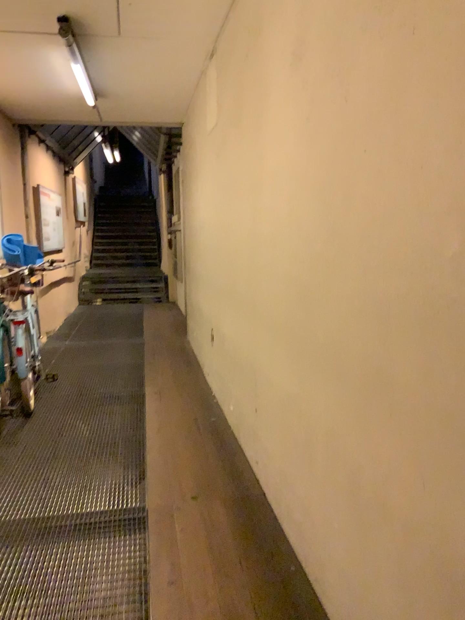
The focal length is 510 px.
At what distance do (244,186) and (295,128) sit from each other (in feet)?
3.00

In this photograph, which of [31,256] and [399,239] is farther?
[31,256]

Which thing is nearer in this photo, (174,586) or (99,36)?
(174,586)

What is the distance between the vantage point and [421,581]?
1147 mm

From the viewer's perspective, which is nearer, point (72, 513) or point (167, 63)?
point (72, 513)

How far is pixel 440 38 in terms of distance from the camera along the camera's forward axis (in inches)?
40.4

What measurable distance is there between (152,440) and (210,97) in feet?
8.41

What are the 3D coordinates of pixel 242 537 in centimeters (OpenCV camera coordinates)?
(5, 103, 225)

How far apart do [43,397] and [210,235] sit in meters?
2.04

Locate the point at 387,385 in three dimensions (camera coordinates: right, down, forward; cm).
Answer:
(39, 20, 129)

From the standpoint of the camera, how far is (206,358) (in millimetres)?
4516

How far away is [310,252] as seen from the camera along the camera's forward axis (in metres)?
1.81

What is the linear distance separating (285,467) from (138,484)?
1.02 m

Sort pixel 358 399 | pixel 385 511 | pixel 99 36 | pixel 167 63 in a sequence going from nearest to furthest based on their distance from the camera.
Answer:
pixel 385 511 → pixel 358 399 → pixel 99 36 → pixel 167 63

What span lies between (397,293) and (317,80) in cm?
85

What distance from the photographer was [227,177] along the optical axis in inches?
130

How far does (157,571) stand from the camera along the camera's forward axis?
2051 mm

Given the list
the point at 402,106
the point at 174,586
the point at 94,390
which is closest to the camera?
the point at 402,106

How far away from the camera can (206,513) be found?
8.09 ft

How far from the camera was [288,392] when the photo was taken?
6.84ft

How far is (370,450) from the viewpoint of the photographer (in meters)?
1.39

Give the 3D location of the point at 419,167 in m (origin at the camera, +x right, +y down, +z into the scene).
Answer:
(0.41, -0.30, 1.12)

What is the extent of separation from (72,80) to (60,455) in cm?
263
